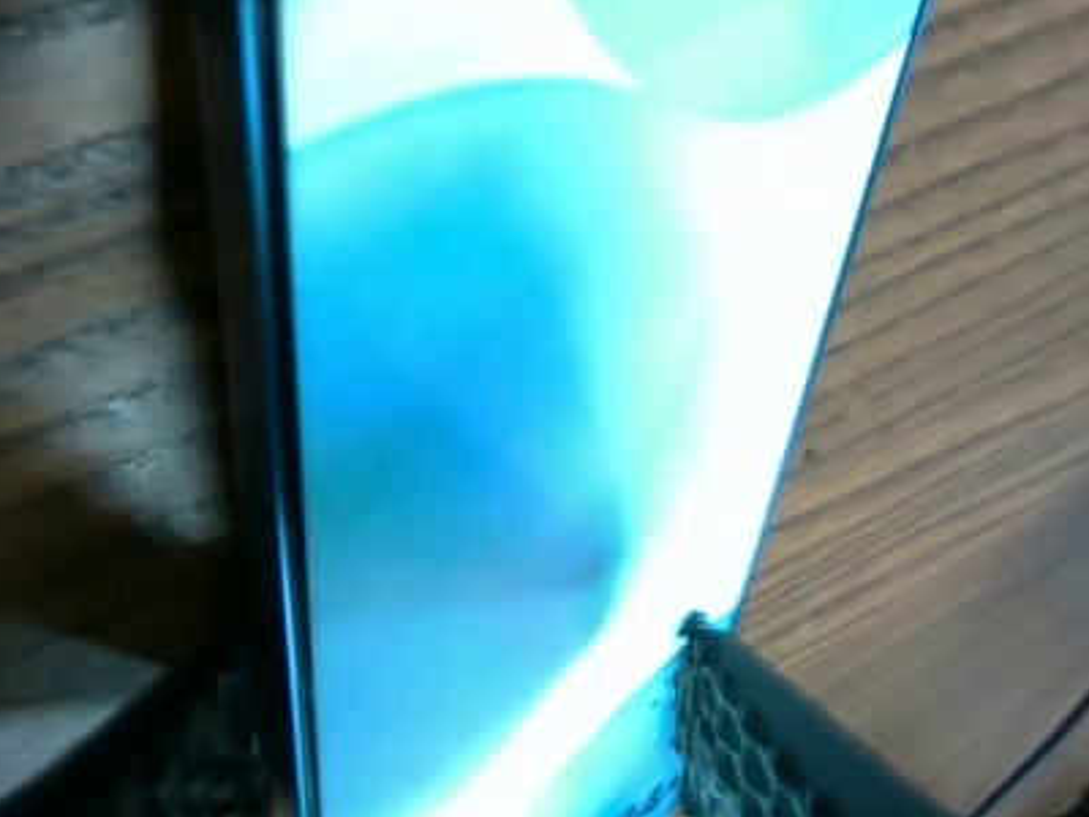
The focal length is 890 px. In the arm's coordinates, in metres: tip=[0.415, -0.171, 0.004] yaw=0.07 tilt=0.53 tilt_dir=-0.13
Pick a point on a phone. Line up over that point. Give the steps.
Phone: pixel (554, 61)
Going straight down, the gripper lands at: (473, 667)
Offset right in the image ≈ 0.005 m
Offset up in the image ≈ 0.064 m
Image right, in the arm's axes = (cos(yaw), sin(yaw)) = (cos(0.07), sin(0.07)) = (0.998, 0.070)
Image up, in the arm's axes = (-sin(yaw), cos(yaw)) = (-0.070, 0.998)
Move = offset right · image right + offset up · image up = 0.005 · (0.998, 0.070) + 0.064 · (-0.070, 0.998) = (0.001, 0.064) m
Target = tip + move = (0.415, -0.171) + (0.001, 0.064) = (0.416, -0.107) m
Length of the move = √(0.001² + 0.064²) = 0.064 m
Lined up before the move (within 0.02 m)? 0.064 ≥ 0.02, so no
